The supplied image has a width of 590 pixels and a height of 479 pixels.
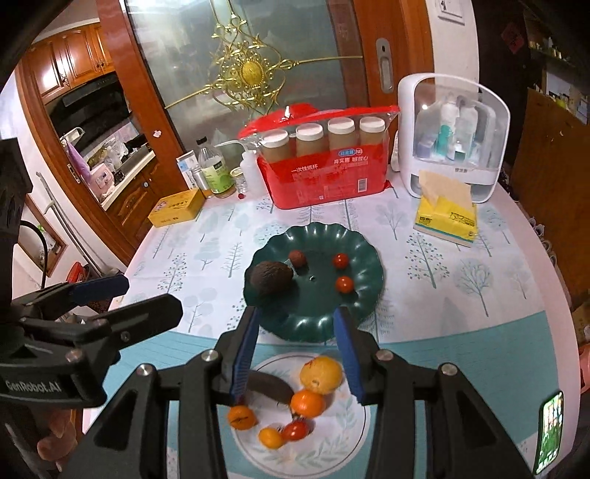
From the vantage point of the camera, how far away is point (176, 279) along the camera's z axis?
1.545ft

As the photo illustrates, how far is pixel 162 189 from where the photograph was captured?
5.062 feet

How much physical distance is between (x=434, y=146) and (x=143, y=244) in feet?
2.868

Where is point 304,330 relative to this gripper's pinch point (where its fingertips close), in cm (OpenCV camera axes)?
(1.1, 8.0, 20.0)

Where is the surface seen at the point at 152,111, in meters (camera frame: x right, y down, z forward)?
(-0.451, -0.448, 0.497)

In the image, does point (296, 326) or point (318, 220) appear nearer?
point (296, 326)

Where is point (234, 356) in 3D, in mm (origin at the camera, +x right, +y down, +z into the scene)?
(-24, 40, 79)

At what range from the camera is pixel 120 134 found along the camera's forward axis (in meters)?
1.438

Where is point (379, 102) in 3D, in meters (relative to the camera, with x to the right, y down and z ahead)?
(0.224, -0.407, 0.476)

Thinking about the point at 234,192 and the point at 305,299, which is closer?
the point at 305,299

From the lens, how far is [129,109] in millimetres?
1454

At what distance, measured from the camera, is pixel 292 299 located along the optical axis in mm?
377

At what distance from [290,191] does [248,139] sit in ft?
0.494

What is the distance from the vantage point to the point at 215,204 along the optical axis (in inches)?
25.04

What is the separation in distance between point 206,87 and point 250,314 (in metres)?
0.669

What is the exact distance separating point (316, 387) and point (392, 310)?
17.2 cm

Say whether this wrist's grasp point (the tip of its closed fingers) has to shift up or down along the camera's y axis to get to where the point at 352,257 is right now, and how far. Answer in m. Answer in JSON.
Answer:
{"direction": "up", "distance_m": 0.030}

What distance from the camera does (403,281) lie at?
0.357m

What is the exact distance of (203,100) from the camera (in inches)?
20.09

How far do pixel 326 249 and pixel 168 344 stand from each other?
0.365 metres

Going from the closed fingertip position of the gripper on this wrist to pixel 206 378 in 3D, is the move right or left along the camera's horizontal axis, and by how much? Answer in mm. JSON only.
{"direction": "left", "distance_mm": 32}

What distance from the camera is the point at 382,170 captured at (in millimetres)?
460

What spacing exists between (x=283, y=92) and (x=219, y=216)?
1.277 feet

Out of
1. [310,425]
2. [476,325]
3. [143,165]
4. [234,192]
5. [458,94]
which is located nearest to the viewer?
[310,425]

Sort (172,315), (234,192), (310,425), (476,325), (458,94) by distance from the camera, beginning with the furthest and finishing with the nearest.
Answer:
(234,192), (458,94), (476,325), (310,425), (172,315)

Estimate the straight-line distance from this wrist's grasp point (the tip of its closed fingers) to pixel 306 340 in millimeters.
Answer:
198

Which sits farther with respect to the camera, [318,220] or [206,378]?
[318,220]
